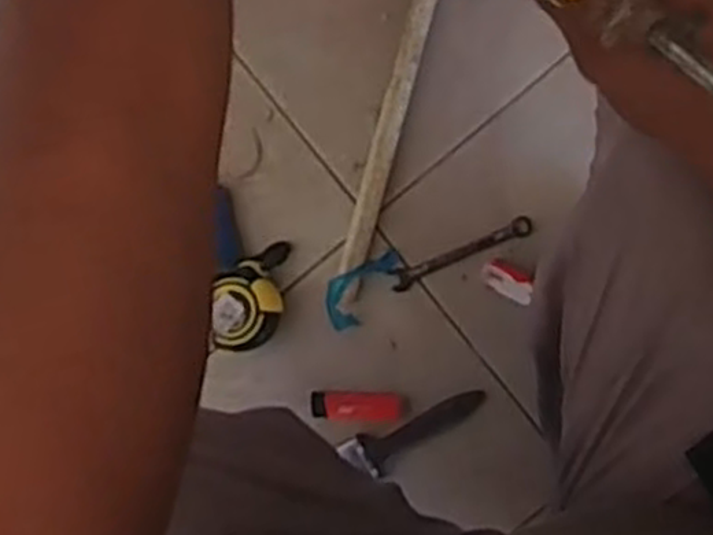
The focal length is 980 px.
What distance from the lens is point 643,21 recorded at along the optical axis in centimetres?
31.2

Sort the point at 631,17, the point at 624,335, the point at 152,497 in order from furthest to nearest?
1. the point at 624,335
2. the point at 152,497
3. the point at 631,17

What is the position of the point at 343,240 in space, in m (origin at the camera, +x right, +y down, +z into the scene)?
(-0.009, -0.024, 0.908)

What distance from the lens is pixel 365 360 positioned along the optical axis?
915mm

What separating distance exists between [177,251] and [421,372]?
59.5cm

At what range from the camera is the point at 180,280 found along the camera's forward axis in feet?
1.090

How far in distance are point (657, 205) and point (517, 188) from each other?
0.431m

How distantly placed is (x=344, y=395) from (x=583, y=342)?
440mm

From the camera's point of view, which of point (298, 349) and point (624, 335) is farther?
point (298, 349)

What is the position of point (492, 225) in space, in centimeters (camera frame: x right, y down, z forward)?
(12.3, -3.8, 87.8)

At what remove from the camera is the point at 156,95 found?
12.79 inches

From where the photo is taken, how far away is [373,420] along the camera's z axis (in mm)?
915

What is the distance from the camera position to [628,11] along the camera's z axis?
30.1cm

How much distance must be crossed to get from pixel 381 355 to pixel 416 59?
269 millimetres

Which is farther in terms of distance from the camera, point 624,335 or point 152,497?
point 624,335

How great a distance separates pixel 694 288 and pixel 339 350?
0.517 metres

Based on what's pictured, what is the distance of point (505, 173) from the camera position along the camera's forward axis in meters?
0.872

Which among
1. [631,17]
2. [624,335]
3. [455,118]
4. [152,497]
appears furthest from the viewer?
[455,118]

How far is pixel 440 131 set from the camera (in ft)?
2.894

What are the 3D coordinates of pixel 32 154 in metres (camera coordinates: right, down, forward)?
(-0.093, -0.034, 0.315)

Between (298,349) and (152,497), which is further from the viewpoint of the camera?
(298,349)

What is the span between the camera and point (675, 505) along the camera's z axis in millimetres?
453

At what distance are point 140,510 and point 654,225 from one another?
0.255 meters
